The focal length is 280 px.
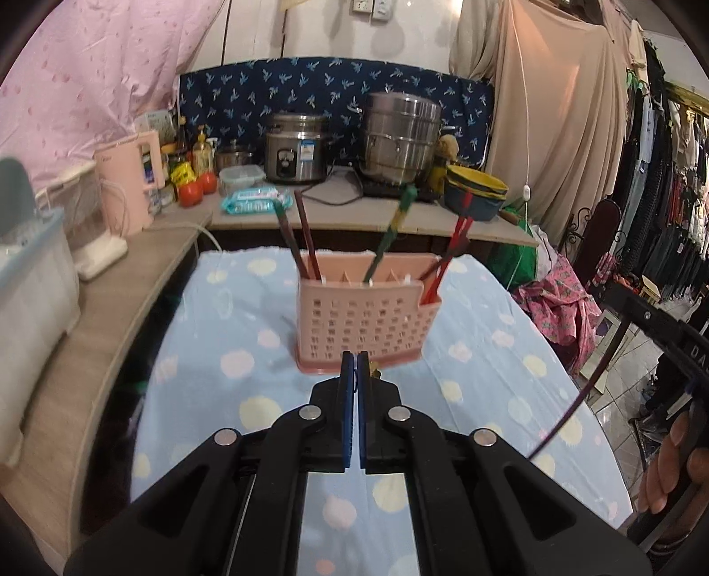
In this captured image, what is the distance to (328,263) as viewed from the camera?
1.087ft

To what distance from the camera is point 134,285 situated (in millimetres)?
377

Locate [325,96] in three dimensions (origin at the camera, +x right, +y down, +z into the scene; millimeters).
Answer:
(-122, -808, 950)

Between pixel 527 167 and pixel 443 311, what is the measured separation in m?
1.059

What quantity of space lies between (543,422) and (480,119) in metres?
1.224

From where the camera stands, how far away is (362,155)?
2.921ft

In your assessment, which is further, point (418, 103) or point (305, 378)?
point (418, 103)

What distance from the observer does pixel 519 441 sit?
0.287 m

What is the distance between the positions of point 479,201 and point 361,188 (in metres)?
0.397

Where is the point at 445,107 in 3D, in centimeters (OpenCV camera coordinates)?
(41.4, -82.5, 100.6)

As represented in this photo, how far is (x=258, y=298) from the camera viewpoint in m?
0.457

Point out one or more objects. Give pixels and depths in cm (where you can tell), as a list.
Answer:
- wooden counter [110,310]
- pink perforated utensil holder [364,323]: 32.3 cm
- plastic box [24,282]
- pink kettle [132,176]: 45.3 cm
- rice cooker [297,148]: 82.8 cm
- blue spotted tablecloth [221,318]: 40.4 cm

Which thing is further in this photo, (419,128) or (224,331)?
(419,128)

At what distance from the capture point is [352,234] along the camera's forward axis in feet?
2.477

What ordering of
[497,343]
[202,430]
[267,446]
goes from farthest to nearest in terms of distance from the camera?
[497,343] → [202,430] → [267,446]

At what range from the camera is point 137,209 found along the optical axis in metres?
0.501

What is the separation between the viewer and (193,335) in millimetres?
367

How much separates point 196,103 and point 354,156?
0.801 metres
